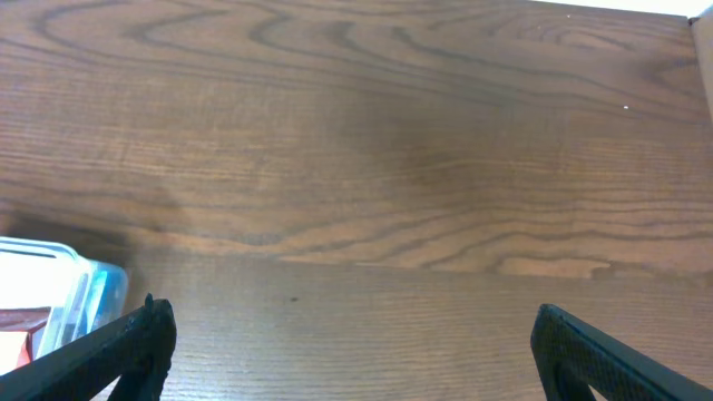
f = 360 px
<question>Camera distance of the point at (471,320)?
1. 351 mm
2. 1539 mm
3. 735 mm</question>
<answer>1</answer>
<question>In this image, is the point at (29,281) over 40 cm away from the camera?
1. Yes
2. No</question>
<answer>2</answer>
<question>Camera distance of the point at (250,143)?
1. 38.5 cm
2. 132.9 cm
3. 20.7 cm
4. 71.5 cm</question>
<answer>1</answer>
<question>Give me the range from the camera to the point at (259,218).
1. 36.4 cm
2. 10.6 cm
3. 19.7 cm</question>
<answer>1</answer>
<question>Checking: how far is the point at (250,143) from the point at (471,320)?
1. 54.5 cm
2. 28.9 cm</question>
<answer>2</answer>
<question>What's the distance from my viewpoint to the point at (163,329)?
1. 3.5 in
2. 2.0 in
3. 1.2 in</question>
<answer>1</answer>
